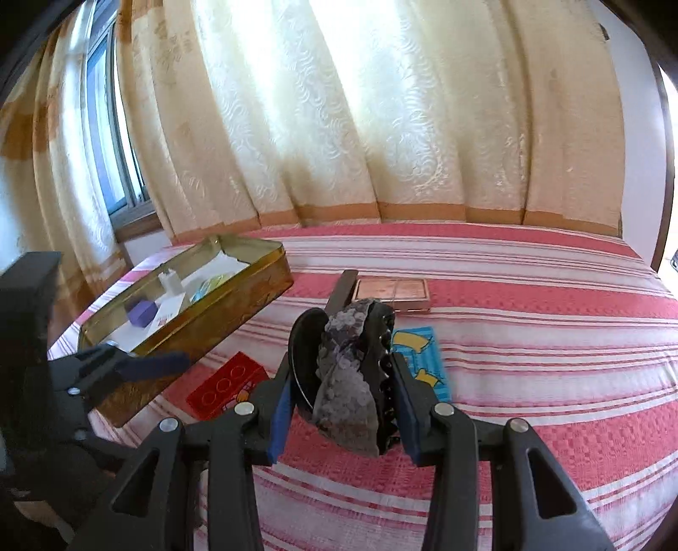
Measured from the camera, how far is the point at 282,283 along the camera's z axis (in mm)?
302

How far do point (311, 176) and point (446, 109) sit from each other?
0.258 meters

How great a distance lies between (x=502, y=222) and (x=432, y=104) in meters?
0.229

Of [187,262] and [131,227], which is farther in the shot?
[131,227]

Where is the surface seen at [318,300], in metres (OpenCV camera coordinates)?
(-0.025, 0.009, 0.281)

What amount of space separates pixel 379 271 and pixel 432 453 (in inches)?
10.19

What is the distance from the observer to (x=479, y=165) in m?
0.339

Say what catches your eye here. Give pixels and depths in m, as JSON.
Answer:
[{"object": "red striped cover", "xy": [530, 339], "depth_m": 0.178}, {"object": "grey sequined hair clip", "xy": [348, 365], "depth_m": 0.101}, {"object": "blue brick", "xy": [420, 354], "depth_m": 0.157}]

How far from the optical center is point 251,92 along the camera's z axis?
0.354m

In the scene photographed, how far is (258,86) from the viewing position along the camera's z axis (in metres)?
0.366

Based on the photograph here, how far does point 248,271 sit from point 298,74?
0.325 m

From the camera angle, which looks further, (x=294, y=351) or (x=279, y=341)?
(x=279, y=341)

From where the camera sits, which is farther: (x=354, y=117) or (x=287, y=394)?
(x=354, y=117)

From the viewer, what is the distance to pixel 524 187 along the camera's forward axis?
328 mm

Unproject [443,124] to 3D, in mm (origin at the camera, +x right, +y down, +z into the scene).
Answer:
(150, -249, 309)

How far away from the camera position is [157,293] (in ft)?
1.093

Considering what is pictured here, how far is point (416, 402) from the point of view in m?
0.079

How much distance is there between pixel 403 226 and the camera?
0.417 metres
